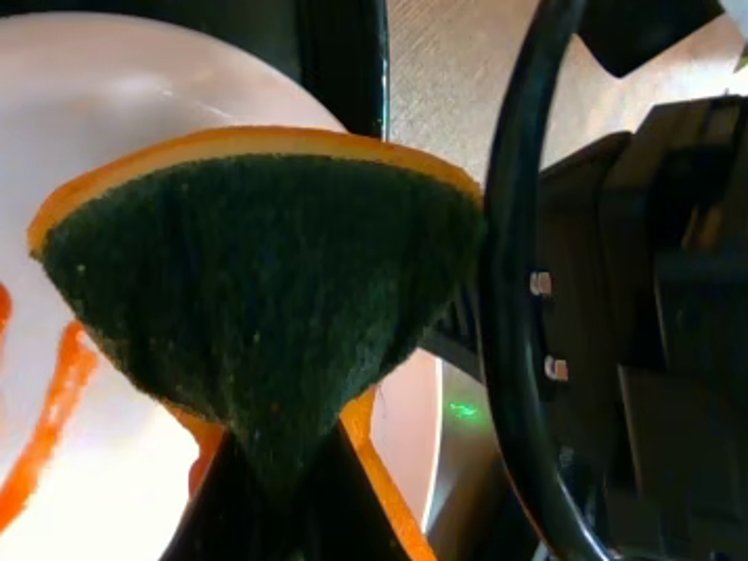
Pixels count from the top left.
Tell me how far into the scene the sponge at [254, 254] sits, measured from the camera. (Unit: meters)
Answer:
About 0.075 m.
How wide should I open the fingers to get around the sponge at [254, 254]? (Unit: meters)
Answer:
About 0.039 m.
